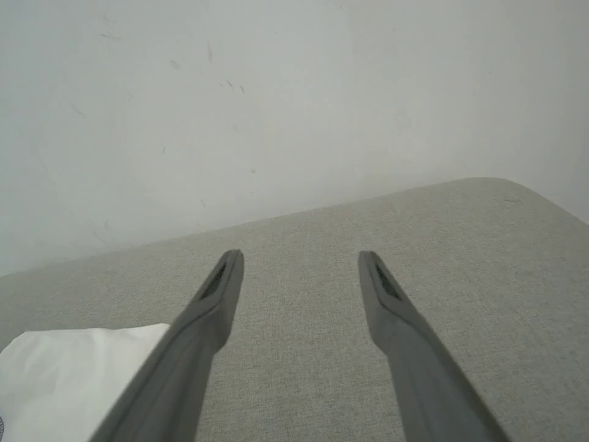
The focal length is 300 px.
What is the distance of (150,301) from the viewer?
0.379m

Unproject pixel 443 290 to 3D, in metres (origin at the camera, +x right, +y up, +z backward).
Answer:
(0.150, -0.070, -0.300)

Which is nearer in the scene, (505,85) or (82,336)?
(82,336)

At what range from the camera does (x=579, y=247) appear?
1.048ft

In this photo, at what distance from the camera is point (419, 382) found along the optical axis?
0.210 ft

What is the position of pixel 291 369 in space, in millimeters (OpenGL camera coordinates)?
(-2, -129, -261)

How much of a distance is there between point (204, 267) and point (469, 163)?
0.568m

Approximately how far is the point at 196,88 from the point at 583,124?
77.4cm

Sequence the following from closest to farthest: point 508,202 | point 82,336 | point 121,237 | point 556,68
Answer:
point 82,336 → point 508,202 → point 556,68 → point 121,237

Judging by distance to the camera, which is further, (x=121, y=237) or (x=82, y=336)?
(x=121, y=237)

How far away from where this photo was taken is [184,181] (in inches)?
24.83

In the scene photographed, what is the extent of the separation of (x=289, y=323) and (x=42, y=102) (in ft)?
1.938

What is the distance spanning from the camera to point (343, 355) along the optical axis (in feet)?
0.859

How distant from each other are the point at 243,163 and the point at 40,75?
1.225 ft

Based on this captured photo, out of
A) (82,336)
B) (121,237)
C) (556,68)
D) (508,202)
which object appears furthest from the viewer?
(121,237)

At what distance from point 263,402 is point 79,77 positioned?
58.6 centimetres

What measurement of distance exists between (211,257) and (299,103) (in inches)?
12.42

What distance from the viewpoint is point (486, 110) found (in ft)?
1.858

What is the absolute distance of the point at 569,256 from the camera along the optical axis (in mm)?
312

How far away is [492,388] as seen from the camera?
0.712 feet

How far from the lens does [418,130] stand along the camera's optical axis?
23.05 inches

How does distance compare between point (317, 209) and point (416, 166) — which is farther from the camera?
point (416, 166)

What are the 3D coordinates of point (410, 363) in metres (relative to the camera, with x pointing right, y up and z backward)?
(0.026, -0.033, -0.068)
